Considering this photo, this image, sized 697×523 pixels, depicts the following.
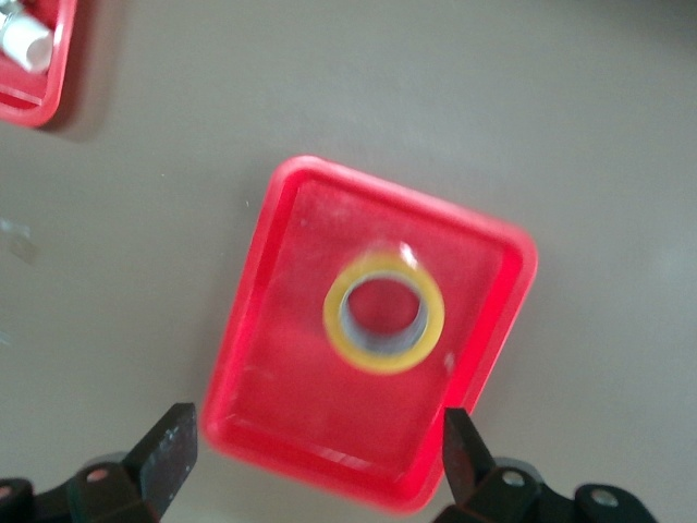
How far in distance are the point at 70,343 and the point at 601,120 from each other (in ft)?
1.994

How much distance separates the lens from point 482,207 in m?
0.415

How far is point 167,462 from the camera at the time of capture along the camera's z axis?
0.415 feet

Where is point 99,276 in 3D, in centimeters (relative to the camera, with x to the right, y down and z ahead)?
(-27.7, 1.4, 46.0)

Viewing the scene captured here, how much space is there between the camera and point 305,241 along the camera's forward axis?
433 millimetres

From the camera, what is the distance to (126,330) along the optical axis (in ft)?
1.544

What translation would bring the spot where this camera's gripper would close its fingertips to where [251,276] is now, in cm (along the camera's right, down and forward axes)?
(-8.8, -4.7, 25.2)

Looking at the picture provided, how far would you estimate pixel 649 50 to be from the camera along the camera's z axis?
377 mm

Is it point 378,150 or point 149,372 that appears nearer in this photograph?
point 378,150

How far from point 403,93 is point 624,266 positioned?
27.8 centimetres

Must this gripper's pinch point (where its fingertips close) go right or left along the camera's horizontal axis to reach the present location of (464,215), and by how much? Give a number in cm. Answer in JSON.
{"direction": "right", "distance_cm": 11.6}

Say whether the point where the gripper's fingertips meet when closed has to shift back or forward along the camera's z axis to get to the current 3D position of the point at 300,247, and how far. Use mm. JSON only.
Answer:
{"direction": "forward", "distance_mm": 271}

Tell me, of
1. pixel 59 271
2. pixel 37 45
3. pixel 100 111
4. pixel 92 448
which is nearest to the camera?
pixel 37 45

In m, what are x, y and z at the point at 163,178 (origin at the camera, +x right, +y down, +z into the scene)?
(-0.193, -0.088, 0.433)

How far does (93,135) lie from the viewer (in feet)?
1.407

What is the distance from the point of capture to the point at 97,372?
484mm

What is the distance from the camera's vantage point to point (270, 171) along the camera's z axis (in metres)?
0.423

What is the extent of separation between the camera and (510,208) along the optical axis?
16.27 inches

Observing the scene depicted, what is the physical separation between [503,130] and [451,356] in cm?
23.4

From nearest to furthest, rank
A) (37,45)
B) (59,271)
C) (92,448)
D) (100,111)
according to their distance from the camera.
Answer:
(37,45), (100,111), (59,271), (92,448)

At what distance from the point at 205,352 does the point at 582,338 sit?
40.4 cm

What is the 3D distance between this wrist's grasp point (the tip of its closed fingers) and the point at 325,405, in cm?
32.2

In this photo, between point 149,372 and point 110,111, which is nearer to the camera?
point 110,111

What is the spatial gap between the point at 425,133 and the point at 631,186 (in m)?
0.204

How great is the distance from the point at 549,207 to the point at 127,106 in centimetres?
43.1

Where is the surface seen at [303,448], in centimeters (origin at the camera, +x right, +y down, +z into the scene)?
(-5.5, 21.1, 47.9)
